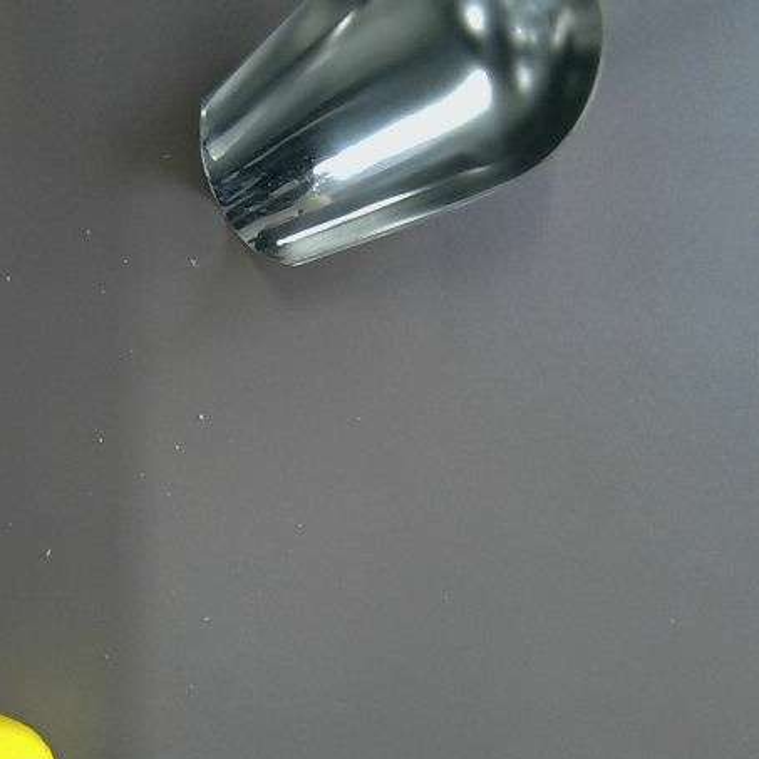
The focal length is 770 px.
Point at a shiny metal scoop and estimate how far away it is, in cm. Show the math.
Position in the image: (401, 118)
Edge pixels: (200, 133), (568, 133)
Apparent span = 568 - 200 = 368 px
True span ~ 13.6 cm
Distance from the camera = focal length * true span / apparent span = 770 * 13.6 / 368 = 28.5 cm
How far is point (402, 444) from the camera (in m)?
0.326
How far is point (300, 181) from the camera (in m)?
0.297
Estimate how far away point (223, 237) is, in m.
0.317
